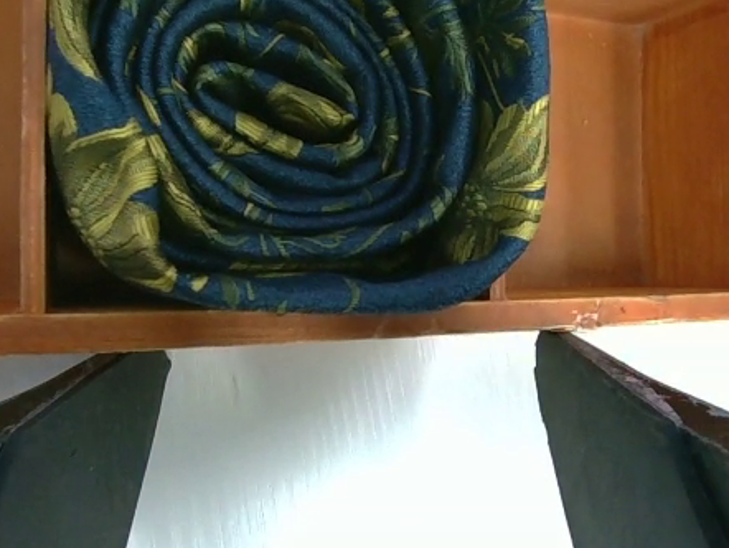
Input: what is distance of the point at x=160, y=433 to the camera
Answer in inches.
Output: 6.0 in from the camera.
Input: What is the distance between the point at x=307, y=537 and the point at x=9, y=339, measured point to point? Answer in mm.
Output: 100 mm or so.
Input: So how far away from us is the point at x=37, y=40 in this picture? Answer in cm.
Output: About 9.4 cm from the camera.
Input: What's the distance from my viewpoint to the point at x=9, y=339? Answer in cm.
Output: Looks like 9.3 cm.
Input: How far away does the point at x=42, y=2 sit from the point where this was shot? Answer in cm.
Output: 9.4 cm, roughly.
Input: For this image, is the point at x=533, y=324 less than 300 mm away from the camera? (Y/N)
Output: Y
